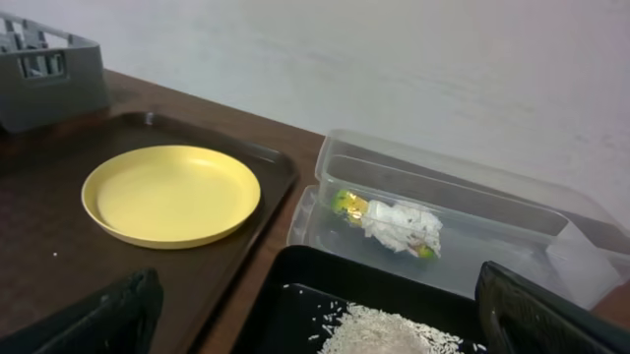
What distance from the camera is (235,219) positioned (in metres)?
0.355

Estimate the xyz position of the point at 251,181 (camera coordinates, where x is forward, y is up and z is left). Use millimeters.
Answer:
(408, -7, 77)

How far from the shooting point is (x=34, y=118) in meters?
0.438

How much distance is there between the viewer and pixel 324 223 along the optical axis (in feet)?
1.247

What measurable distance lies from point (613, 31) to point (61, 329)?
647mm

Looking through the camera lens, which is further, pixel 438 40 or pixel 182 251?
pixel 438 40

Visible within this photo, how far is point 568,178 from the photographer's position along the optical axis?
21.28 inches

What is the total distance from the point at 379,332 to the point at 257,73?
0.500 m

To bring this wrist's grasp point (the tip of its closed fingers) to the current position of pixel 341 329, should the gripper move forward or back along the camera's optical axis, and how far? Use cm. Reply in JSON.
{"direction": "forward", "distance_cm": 17.7}

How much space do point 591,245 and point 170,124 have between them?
577mm

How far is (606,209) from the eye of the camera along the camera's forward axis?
0.546 m

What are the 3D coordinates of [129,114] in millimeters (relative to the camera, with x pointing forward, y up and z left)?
(504, 97, 290)

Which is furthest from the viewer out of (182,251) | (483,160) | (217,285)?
(483,160)

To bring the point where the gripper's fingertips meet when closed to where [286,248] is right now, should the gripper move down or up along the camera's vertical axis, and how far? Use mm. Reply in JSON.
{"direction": "down", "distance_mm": 31}

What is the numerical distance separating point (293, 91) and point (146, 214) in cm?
36.4

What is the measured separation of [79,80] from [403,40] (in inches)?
20.09

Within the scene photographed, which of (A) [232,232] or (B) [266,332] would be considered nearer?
(B) [266,332]

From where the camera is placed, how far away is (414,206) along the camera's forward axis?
1.263 ft

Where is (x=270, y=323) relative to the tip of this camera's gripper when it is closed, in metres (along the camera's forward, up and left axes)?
(0.170, -0.088, 0.035)

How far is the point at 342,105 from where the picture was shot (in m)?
0.593

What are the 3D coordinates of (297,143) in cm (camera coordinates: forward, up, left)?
(57.5, 5.8, 2.5)

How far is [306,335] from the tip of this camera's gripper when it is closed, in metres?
0.193

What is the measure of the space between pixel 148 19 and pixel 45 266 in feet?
1.754

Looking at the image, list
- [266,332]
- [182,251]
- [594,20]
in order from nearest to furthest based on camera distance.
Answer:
[266,332] < [182,251] < [594,20]

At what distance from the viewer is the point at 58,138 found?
0.434 meters

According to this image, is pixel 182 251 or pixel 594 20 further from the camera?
pixel 594 20

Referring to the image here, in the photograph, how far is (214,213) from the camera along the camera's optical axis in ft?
1.184
